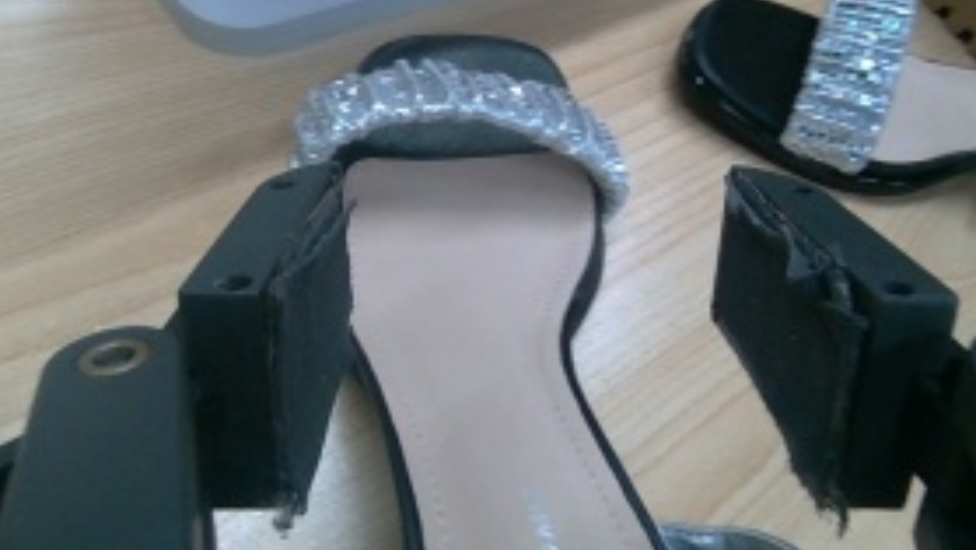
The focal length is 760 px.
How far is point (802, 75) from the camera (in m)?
0.299
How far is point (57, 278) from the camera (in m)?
0.192
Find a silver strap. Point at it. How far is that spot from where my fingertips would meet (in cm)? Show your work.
Where the fingertips would meet: pixel (519, 201), depth ≈ 10.8 cm
Silver strap: pixel (837, 113), depth ≈ 26.8 cm
Ahead = object depth - fingertip depth = 26.8 - 10.8 = 16.0 cm
Right of the fingertips ≈ 12.0 cm
Down from the fingertips ≈ -3.8 cm
Straight-line distance = sqrt(ahead^2 + right^2 + down^2) = sqrt(16.0^2 + 12.0^2 + (-3.8)^2) = 20.4 cm
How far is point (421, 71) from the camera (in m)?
0.204
